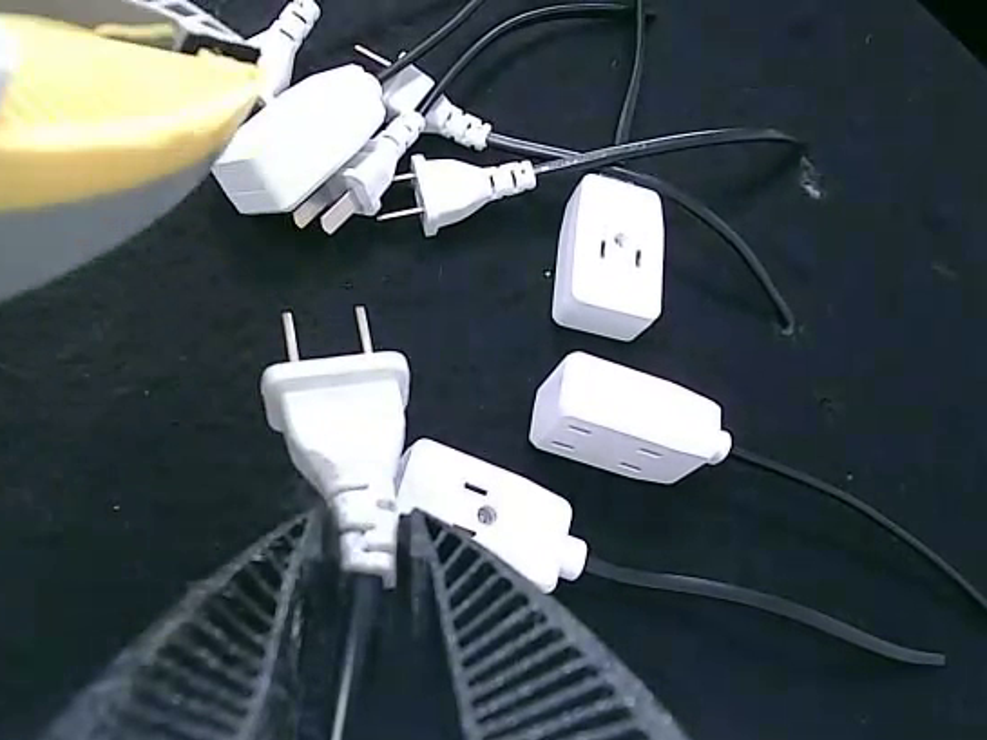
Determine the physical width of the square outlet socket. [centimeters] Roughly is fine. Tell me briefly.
The square outlet socket: about 3cm.
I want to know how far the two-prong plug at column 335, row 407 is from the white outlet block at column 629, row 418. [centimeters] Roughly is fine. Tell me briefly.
~12cm
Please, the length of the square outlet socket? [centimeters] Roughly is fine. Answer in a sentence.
It measures roughly 5cm.
